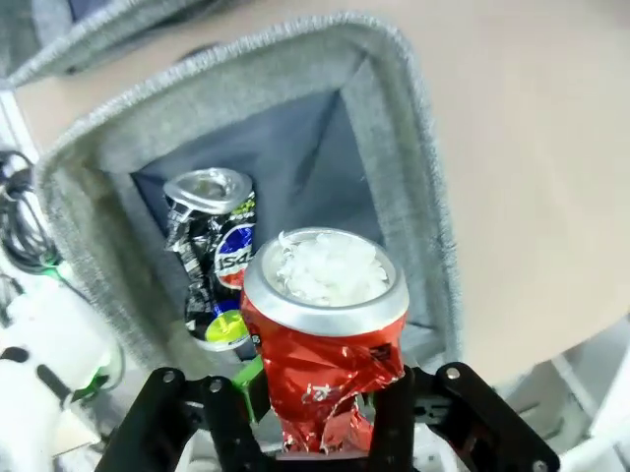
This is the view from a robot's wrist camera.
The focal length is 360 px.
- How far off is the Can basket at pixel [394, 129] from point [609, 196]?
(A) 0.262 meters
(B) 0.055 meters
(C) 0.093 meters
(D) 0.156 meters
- A
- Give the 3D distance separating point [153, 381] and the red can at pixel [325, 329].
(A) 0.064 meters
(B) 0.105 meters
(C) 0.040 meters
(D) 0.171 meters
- A
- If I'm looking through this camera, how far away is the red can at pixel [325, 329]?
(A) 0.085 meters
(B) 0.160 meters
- A
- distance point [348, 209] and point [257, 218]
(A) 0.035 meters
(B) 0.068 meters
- B
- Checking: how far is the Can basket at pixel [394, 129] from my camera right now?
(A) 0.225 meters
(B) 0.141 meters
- A
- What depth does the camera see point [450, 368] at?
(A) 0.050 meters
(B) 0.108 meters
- B
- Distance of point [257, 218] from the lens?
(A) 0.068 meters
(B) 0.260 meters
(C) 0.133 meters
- B
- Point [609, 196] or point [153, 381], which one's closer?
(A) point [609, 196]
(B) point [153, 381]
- B
